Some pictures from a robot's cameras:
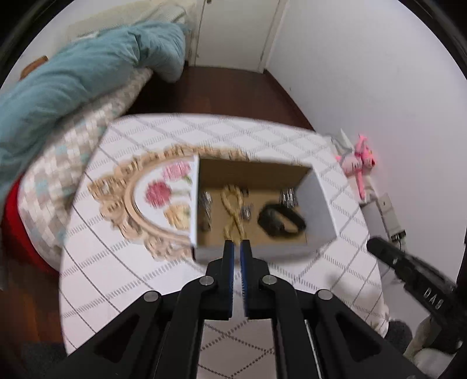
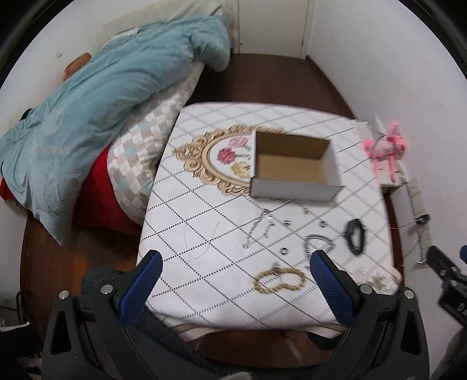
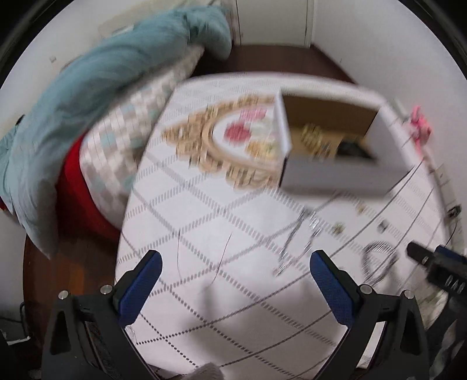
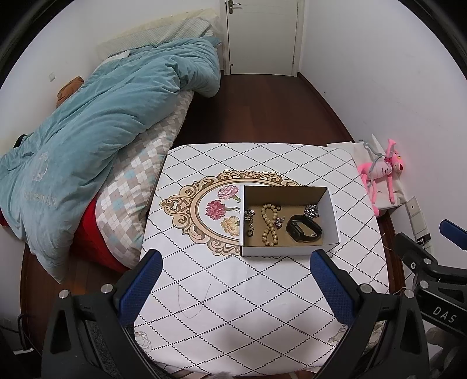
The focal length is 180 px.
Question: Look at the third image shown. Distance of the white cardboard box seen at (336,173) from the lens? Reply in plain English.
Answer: Around 17.3 centimeters.

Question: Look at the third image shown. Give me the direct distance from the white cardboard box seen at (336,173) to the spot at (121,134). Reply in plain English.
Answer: ~36.1 centimeters

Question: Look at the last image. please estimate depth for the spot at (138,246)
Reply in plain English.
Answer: 37.7 centimeters, roughly.

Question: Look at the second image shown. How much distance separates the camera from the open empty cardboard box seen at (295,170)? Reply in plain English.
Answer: About 38.7 centimeters.

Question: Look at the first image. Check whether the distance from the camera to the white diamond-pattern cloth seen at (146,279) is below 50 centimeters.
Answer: yes

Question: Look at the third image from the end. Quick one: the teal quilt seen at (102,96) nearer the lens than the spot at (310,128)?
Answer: yes

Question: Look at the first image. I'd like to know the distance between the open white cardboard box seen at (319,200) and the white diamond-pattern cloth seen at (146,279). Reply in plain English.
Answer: Around 26.2 centimeters.

